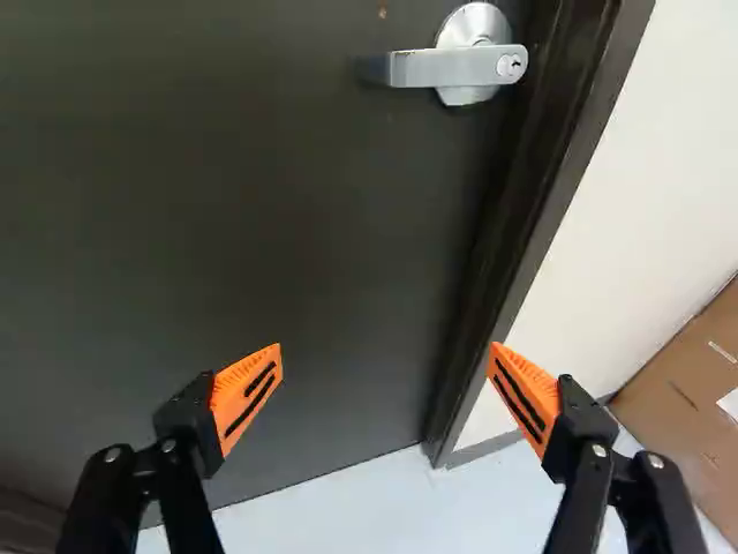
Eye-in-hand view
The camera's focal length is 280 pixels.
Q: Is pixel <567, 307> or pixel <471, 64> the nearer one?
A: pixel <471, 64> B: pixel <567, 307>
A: A: pixel <471, 64>
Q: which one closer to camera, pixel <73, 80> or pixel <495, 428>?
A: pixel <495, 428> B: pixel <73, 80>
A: B: pixel <73, 80>
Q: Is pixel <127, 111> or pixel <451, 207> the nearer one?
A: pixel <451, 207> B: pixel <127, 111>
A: B: pixel <127, 111>
